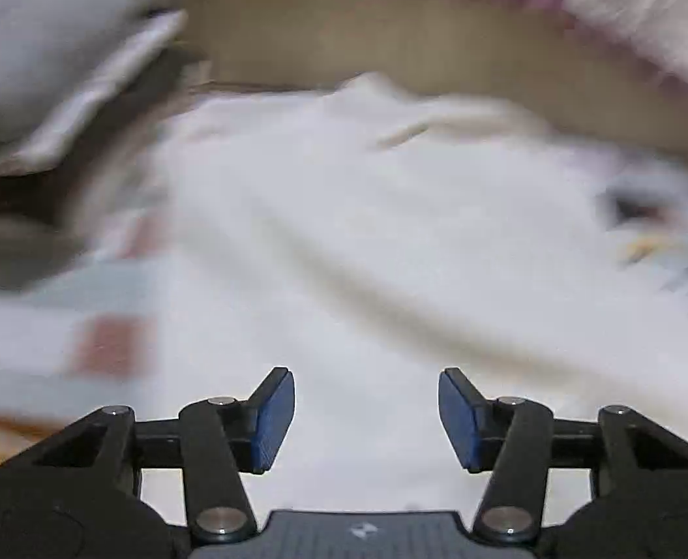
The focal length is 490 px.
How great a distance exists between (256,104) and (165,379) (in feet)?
1.386

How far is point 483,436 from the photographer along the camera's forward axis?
3.88 inches

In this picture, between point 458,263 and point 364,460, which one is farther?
point 458,263

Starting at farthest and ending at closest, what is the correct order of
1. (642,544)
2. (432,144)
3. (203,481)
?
(432,144)
(203,481)
(642,544)

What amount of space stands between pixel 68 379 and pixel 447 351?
274 millimetres

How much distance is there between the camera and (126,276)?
36.5cm

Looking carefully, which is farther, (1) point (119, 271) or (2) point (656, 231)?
(2) point (656, 231)

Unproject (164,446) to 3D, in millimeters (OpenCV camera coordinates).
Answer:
(-36, 33, 87)

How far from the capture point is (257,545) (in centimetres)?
5.7

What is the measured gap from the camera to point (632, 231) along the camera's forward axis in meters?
0.525

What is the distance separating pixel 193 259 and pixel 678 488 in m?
0.384

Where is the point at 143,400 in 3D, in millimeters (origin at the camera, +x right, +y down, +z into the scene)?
(-129, 77, 286)

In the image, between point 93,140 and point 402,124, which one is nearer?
point 93,140

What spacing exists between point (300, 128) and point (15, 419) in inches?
17.28

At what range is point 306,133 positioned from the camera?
21.60 inches

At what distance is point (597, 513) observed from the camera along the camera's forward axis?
0.189 ft

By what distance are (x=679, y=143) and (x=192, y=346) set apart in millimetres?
851

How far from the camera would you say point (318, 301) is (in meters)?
0.385

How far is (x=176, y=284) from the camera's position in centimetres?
37.1

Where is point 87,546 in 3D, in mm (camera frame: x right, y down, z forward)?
(-35, 36, 52)

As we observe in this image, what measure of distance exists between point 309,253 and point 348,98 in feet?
0.979

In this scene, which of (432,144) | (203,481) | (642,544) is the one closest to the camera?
(642,544)

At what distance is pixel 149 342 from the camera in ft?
1.060
